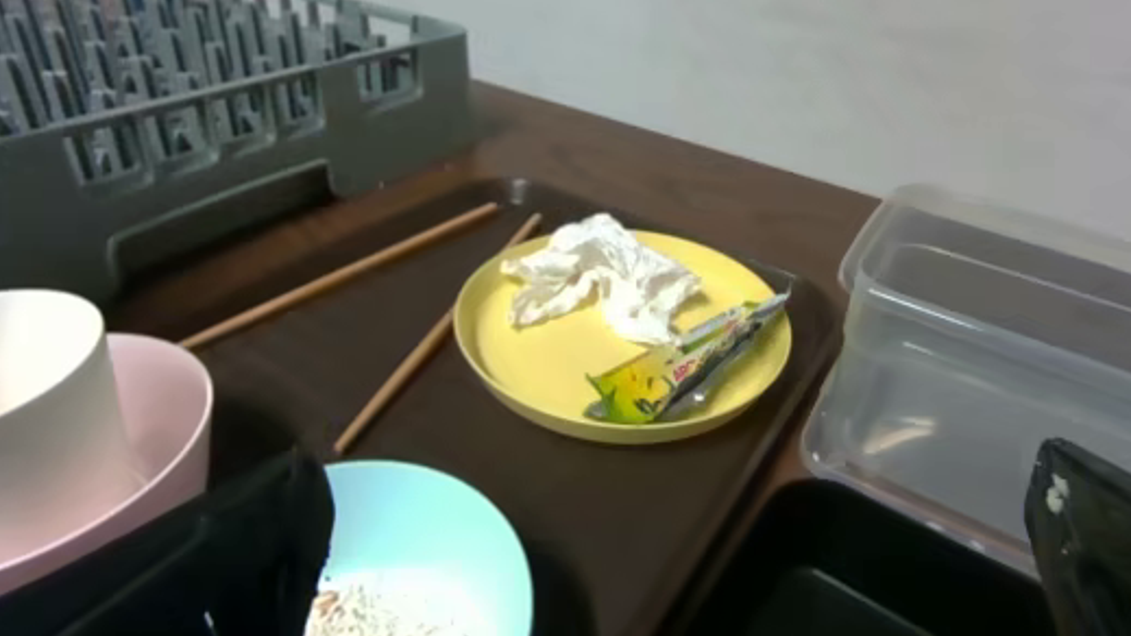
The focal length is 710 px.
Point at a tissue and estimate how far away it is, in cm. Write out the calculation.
Location: (596, 260)
Edge pixels: (504, 262), (699, 289)
Span in the image = √((699 − 504)² + (289 − 262)²) = 197 px
Physical span ≈ 11.9 cm
Distance = focal length × physical span ÷ span in the image = 710 × 11.9 ÷ 197 = 42.9 cm
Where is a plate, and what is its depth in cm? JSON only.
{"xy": [532, 362], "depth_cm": 37.6}
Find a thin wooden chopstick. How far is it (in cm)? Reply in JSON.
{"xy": [421, 351], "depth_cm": 37.0}
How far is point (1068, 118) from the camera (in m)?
0.52
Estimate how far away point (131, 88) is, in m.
0.61
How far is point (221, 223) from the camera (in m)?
0.45
